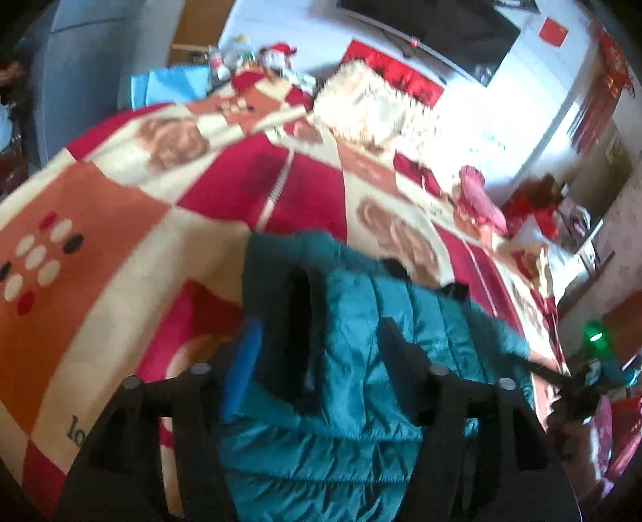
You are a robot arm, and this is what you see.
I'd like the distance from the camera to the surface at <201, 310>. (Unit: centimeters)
around 21.6 centimeters
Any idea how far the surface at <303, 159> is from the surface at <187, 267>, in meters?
around 0.377 meters
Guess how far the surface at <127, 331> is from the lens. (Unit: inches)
around 6.7 inches
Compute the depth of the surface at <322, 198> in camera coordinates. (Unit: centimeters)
around 43.0 centimeters
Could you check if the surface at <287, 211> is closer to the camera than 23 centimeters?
no
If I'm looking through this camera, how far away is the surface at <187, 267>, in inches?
around 9.4 inches
